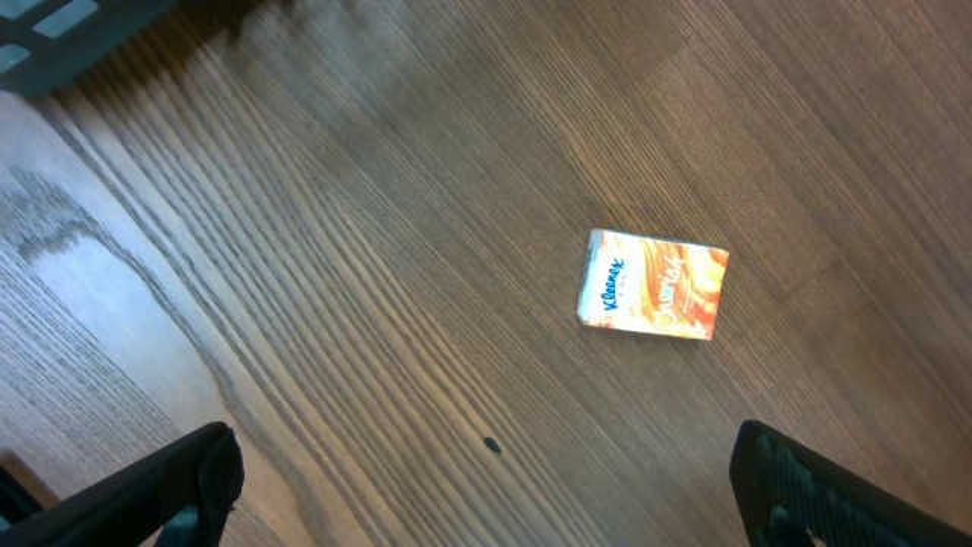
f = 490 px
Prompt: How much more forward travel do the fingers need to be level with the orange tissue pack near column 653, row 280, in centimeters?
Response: 16.5

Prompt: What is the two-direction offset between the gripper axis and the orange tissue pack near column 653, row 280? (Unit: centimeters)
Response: 9.0 to the right, then 4.6 down

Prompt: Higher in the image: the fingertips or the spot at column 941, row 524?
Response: the fingertips

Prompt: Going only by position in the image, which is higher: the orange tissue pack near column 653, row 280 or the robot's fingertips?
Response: the orange tissue pack near column 653, row 280

